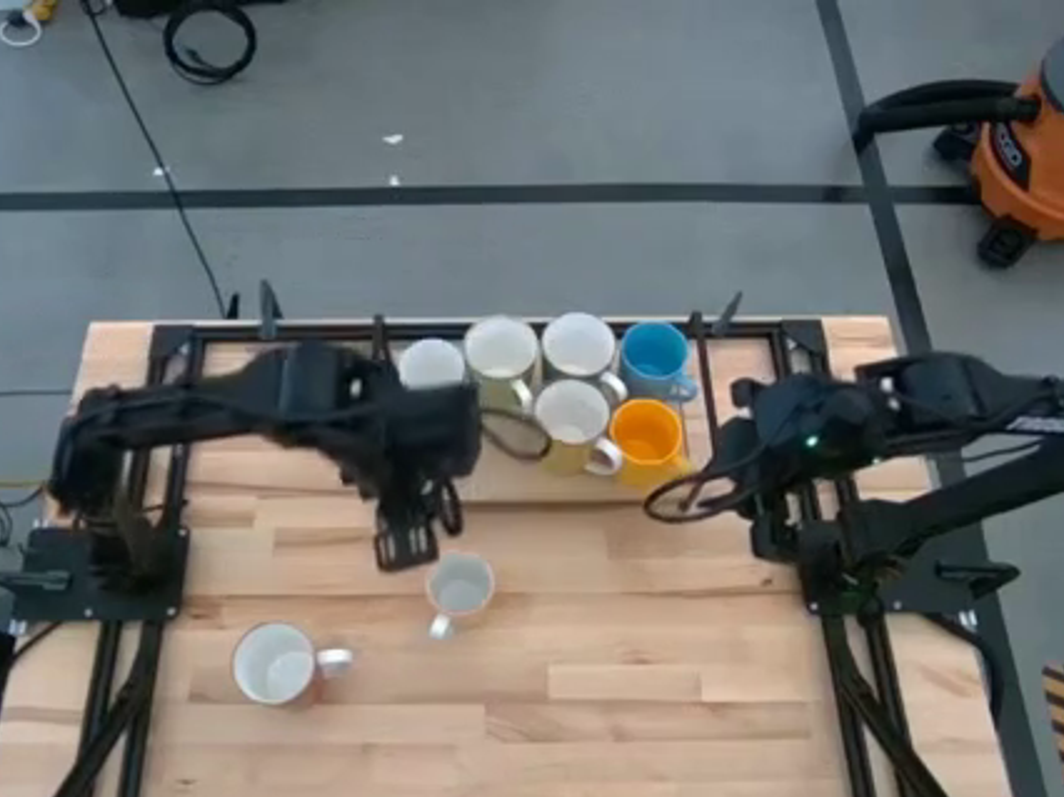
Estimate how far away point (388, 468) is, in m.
0.670
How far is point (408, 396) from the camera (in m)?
0.604
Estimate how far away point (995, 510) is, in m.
0.825
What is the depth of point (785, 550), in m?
0.715
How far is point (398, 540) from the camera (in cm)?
69.6
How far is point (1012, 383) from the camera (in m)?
0.641
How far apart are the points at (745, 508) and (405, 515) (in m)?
0.320
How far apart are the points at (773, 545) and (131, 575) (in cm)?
69.6
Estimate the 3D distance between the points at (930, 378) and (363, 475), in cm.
46.1
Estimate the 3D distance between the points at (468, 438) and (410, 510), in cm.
14.3
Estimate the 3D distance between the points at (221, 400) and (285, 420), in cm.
5.8
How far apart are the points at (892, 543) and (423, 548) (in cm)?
54.2
